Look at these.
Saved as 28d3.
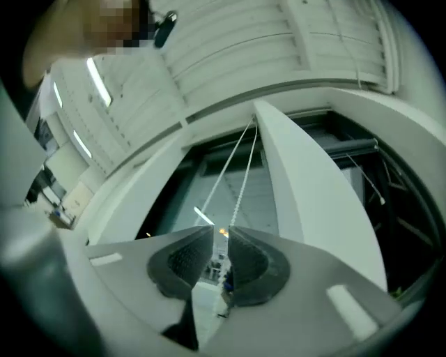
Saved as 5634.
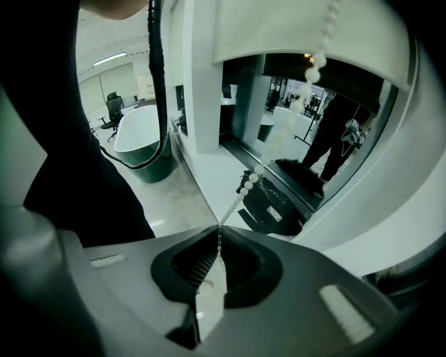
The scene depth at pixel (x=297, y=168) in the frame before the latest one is 15.2cm.
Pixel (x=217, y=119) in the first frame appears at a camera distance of 108.4cm.
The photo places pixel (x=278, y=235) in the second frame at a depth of 36.8cm.
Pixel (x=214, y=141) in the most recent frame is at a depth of 78.9cm.
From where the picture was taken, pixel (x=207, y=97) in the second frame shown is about 54.7cm away.
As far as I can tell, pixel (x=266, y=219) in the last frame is 37.3cm from the camera.
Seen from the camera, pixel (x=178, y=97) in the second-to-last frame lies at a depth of 113.3cm.
